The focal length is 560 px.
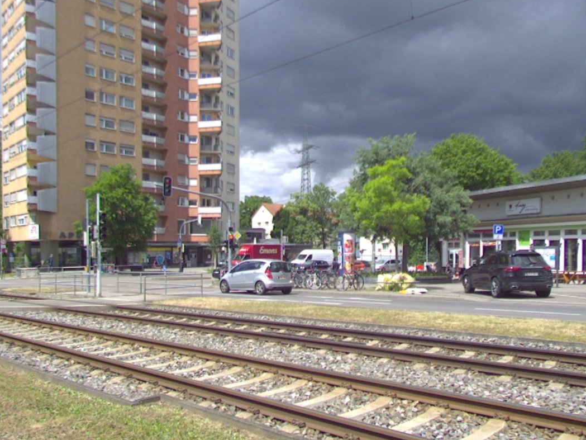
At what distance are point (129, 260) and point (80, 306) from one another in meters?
41.9

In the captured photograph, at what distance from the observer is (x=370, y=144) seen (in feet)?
120

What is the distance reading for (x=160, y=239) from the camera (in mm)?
69832

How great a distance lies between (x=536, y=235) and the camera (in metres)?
36.1

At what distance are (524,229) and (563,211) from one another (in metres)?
3.14

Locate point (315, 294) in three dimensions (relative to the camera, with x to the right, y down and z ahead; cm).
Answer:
(105, 328, 2514)

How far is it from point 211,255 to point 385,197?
167 ft

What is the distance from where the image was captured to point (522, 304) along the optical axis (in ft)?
61.4

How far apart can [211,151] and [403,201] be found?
2087 inches

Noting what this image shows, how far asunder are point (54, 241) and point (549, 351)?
59964 mm

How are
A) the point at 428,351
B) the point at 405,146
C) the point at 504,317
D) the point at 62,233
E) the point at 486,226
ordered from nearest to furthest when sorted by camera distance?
the point at 428,351 < the point at 504,317 < the point at 405,146 < the point at 486,226 < the point at 62,233

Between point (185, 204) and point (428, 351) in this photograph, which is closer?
point (428, 351)

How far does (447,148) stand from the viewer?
188 feet

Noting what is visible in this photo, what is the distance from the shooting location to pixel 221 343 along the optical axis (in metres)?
10.6

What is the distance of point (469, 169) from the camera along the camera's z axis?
56356mm

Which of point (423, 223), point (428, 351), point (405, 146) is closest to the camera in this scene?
point (428, 351)

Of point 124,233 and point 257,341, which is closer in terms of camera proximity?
point 257,341

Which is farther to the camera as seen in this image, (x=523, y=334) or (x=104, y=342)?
(x=104, y=342)

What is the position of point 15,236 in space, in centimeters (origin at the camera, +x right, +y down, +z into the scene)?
(-3302, 194, 6601)

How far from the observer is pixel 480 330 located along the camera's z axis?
10.9 m

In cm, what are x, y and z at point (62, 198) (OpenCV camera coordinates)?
(-2536, -231, 6130)

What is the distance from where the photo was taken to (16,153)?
6601 cm

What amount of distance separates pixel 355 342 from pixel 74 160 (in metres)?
58.3
